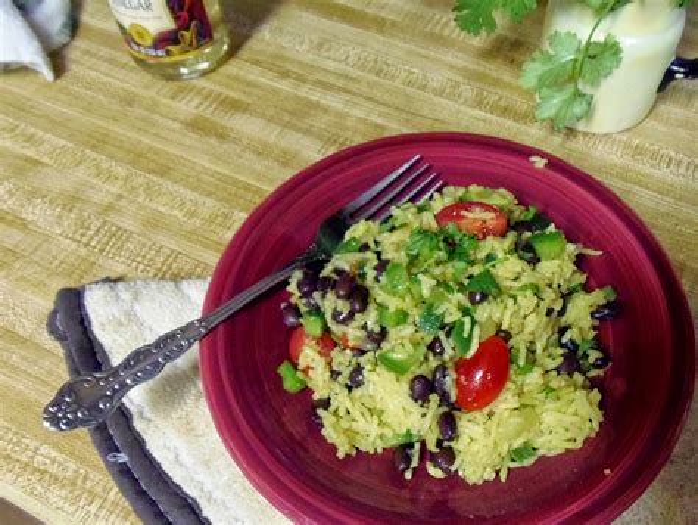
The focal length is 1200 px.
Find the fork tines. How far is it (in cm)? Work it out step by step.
Position in the image: (396, 190)
Endpoints: (348, 213), (435, 171)
Apparent span = sqrt((435 - 348)**2 + (213 - 171)**2) = 97 px
Real span ~ 4.3 cm
Depth = focal length * real span / apparent span = 1200 * 4.3 / 97 = 53.2 cm
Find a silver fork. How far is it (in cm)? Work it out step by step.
Position in the image: (173, 344)
Endpoints: (49, 426), (429, 167)
Apparent span = sqrt((429 - 49)**2 + (426 - 167)**2) = 460 px
Real span ~ 18.3 cm
Depth = focal length * real span / apparent span = 1200 * 18.3 / 460 = 47.7 cm
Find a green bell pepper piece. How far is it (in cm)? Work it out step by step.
Position in the image: (401, 357)
Endpoints: (379, 362), (424, 353)
Apparent span = sqrt((424 - 379)**2 + (362 - 353)**2) = 46 px
Real span ~ 1.8 cm
Depth = focal length * real span / apparent span = 1200 * 1.8 / 46 = 47.0 cm
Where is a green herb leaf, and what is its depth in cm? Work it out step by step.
Position in the image: (551, 62)
Endpoints: (526, 87), (577, 37)
Apparent span = sqrt((577 - 526)**2 + (87 - 37)**2) = 71 px
Real span ~ 3.4 cm
Depth = focal length * real span / apparent span = 1200 * 3.4 / 71 = 57.5 cm
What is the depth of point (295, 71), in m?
0.666
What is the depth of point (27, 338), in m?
0.546
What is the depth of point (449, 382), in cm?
46.2
